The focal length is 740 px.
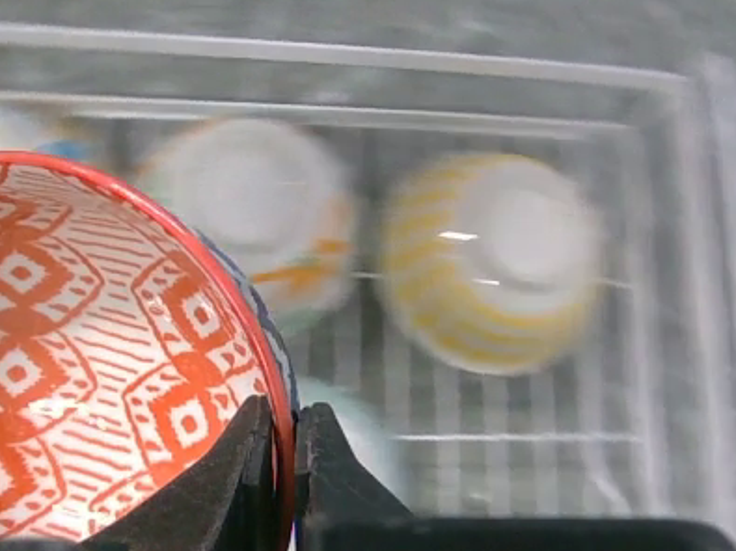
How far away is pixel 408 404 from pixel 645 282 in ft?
0.566

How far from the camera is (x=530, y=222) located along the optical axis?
1.147 feet

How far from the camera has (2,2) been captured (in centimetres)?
43.1

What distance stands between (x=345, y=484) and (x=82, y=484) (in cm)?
11.1

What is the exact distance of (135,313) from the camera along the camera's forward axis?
6.95 inches

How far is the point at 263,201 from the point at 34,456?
173 millimetres

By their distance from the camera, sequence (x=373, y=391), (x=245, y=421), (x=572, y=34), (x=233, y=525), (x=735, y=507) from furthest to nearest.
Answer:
(x=572, y=34) > (x=735, y=507) > (x=373, y=391) > (x=245, y=421) > (x=233, y=525)

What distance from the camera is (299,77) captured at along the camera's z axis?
0.457 metres

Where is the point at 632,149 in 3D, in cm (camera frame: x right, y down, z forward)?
(17.1, -8.1, 49.2)

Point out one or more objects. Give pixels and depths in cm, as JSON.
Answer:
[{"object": "red-and-white patterned bowl", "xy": [27, 367], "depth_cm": 17.7}]

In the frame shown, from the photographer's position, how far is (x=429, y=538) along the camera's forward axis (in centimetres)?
3.3

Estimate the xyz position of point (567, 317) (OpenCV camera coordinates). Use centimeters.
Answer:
(9.6, 2.1, 36.1)

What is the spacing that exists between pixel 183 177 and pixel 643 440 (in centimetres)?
30.6

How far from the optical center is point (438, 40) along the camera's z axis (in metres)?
0.484

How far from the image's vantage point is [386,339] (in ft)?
1.391

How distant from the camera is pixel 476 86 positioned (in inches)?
18.89

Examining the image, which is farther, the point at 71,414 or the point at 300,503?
the point at 71,414
